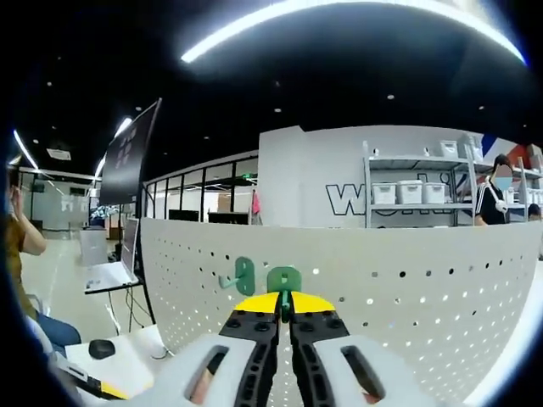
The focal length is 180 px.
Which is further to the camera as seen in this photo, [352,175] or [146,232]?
[352,175]

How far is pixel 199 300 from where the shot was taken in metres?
0.218

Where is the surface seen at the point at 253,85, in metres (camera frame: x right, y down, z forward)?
(-0.374, -1.619, 1.931)

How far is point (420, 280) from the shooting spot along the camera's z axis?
0.110m

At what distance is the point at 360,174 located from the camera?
2.440 metres

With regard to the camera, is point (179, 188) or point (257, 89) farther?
point (179, 188)

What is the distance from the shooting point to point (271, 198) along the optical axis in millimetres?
2786

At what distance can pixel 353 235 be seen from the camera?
5.50 inches

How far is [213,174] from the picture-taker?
13.693 ft

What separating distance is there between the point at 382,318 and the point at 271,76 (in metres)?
2.405

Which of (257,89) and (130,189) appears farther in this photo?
(257,89)

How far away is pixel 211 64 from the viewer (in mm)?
1470

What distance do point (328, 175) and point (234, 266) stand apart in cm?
260.9

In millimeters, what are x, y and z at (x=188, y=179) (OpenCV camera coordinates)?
(-2573, -807, 4454)

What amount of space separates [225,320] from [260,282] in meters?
0.091

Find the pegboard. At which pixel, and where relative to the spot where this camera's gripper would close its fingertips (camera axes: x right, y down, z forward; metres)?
[406, 281], offset (0.095, 0.006, -0.012)

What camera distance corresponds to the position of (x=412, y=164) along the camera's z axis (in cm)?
177.2

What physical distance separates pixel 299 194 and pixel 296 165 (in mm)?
450
